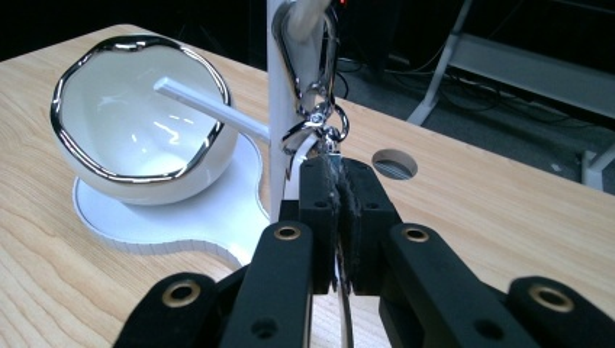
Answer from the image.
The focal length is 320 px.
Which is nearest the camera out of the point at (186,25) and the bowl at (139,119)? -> The bowl at (139,119).
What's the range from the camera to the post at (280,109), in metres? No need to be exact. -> 0.11 metres.
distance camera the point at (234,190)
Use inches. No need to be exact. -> 11 inches.
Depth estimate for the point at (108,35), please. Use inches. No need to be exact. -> 21 inches.
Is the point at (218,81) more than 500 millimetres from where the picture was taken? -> No.
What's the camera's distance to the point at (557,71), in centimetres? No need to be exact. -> 121 centimetres.
